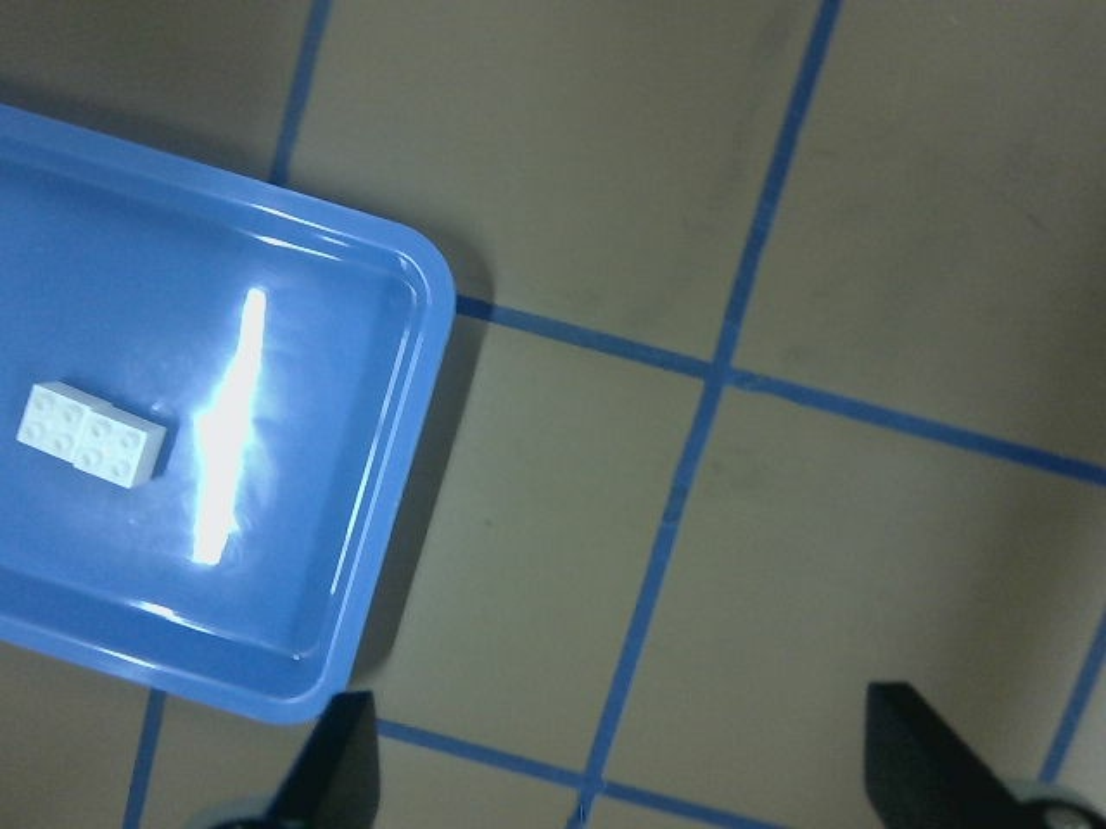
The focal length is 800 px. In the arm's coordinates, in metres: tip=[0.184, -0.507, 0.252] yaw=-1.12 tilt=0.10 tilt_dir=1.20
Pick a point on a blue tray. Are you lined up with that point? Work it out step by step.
Blue tray: at (266, 320)
Where the gripper would land: (616, 506)
Gap right in the picture ≈ -0.180 m
Gap up in the picture ≈ 0.101 m
Picture right, in the arm's axes = (cos(yaw), sin(yaw)) = (cos(-1.12), sin(-1.12)) = (0.436, -0.900)
Picture up, in the arm's axes = (-sin(yaw), cos(yaw)) = (0.900, 0.436)
Move = gap right × picture right + gap up × picture up = -0.180 × (0.436, -0.900) + 0.101 × (0.900, 0.436) = (0.012, 0.206) m
Goal = tip + move = (0.184, -0.507) + (0.012, 0.206) = (0.196, -0.301) m
Length of the move = √(0.012² + 0.206²) = 0.206 m
Lined up (within 0.02 m)? 0.206 ≥ 0.02, so no
